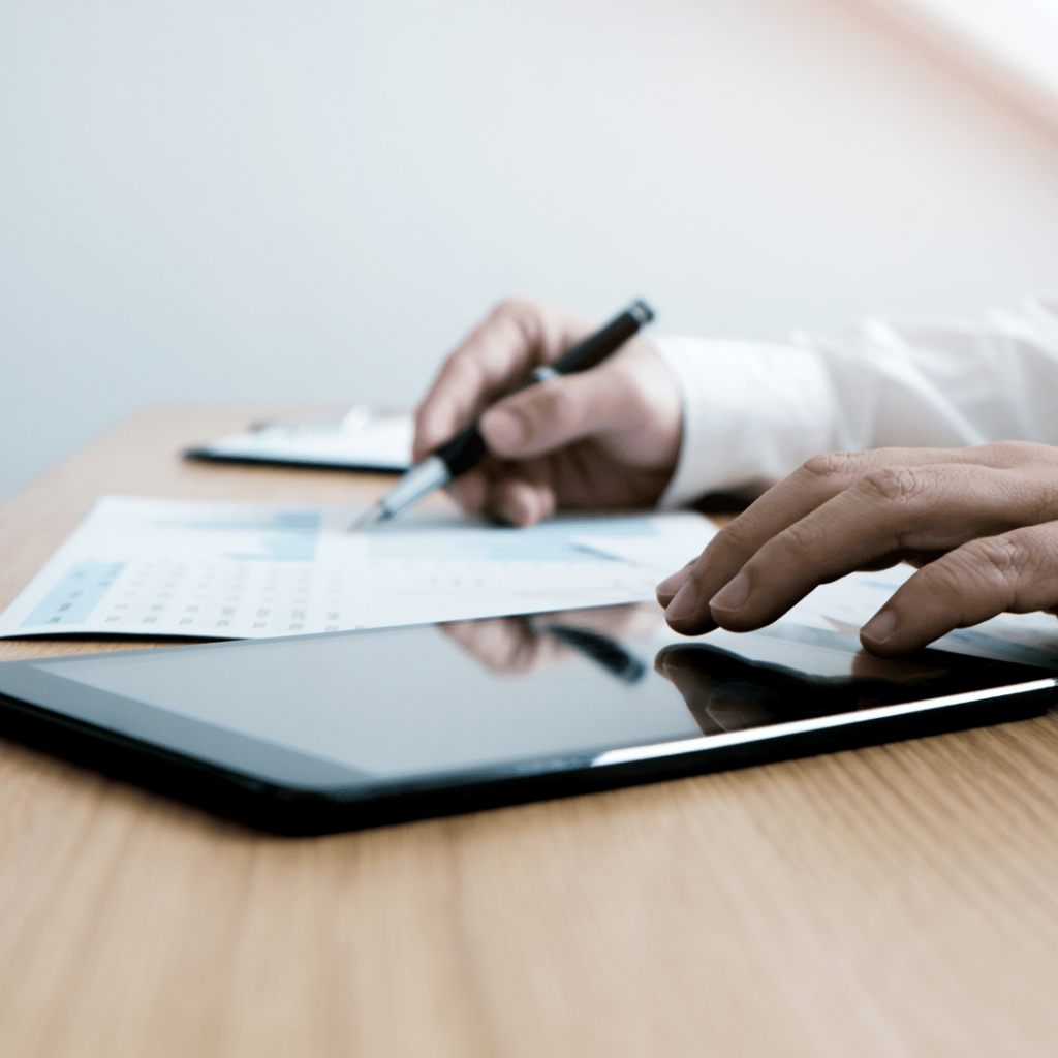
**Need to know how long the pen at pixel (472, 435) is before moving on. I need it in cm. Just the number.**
13.0

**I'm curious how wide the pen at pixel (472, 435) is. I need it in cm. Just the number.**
1.1

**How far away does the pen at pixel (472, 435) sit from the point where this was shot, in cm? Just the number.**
51.2

